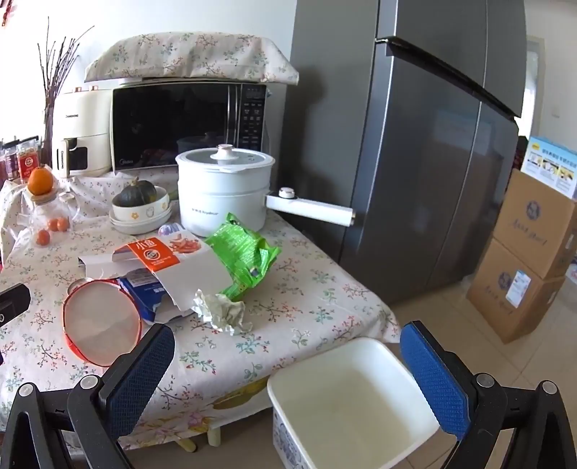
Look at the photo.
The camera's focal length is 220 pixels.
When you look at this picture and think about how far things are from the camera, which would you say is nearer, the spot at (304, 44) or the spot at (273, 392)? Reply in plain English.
The spot at (273, 392).
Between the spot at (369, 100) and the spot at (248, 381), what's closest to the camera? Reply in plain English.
Pretty sure it's the spot at (248, 381).
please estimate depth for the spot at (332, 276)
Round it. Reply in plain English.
Approximately 49 cm.
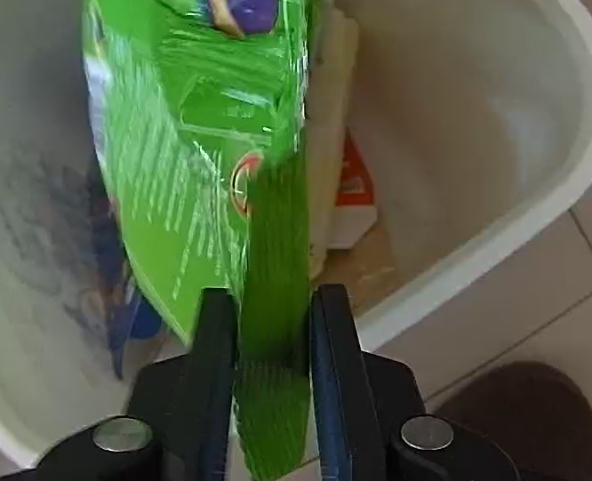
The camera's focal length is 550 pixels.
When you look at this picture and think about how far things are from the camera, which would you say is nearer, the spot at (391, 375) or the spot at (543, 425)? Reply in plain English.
The spot at (391, 375).
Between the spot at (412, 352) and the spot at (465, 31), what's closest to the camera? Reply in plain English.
Pretty sure it's the spot at (465, 31).
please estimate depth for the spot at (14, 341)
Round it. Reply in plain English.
Approximately 20 cm.
